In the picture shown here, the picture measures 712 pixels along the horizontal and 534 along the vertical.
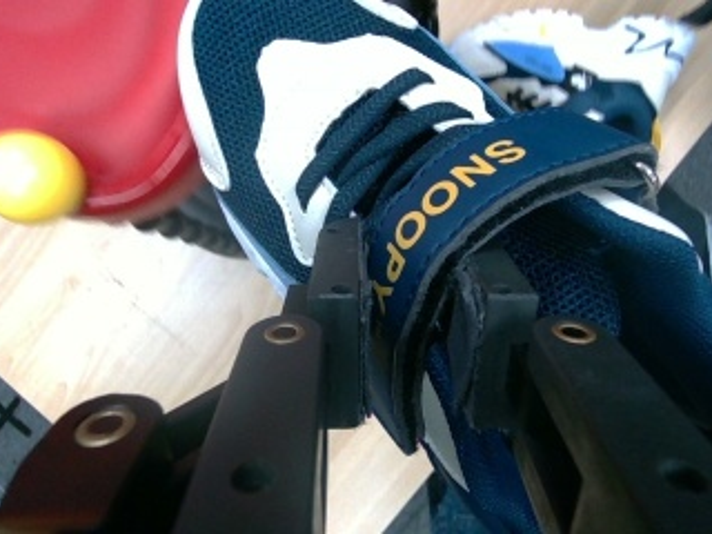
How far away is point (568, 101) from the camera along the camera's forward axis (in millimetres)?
418

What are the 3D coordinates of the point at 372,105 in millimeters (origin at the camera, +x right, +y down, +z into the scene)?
(5, -47, 140)

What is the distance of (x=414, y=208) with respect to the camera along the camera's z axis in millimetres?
98

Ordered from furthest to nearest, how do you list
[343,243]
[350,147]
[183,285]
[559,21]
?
[183,285]
[559,21]
[350,147]
[343,243]

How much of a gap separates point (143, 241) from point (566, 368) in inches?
20.26

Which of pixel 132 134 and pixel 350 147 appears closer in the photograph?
pixel 350 147

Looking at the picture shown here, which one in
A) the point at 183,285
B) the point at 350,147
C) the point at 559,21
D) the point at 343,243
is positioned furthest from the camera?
the point at 183,285

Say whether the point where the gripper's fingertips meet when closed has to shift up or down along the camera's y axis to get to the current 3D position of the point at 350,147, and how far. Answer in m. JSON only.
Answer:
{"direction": "up", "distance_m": 0.037}

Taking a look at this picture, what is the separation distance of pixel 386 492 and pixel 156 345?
27.9cm

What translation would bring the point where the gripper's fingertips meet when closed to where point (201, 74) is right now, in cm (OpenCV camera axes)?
(-5.9, -6.1, 3.6)

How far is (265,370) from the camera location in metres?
0.070

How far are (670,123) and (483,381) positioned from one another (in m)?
0.519

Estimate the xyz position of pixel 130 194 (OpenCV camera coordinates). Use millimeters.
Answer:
(-85, -27, 183)

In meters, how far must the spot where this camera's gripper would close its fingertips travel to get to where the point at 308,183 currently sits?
0.049

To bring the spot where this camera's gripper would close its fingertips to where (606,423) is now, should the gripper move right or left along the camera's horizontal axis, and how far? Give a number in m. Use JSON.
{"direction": "right", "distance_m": 0.018}

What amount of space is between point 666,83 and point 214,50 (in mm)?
436

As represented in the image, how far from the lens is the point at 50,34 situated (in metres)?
0.176

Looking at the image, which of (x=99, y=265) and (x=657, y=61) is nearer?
(x=657, y=61)

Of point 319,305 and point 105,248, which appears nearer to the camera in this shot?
point 319,305

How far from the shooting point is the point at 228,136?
152mm

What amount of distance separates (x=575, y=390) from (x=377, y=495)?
0.467m

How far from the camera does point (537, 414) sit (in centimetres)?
7.7

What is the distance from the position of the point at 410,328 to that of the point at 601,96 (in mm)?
409

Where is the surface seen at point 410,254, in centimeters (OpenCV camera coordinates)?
(1.1, -0.2, 9.5)

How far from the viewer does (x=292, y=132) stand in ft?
0.479

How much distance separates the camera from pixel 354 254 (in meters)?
0.098

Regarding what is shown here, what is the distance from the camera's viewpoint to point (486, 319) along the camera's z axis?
80mm
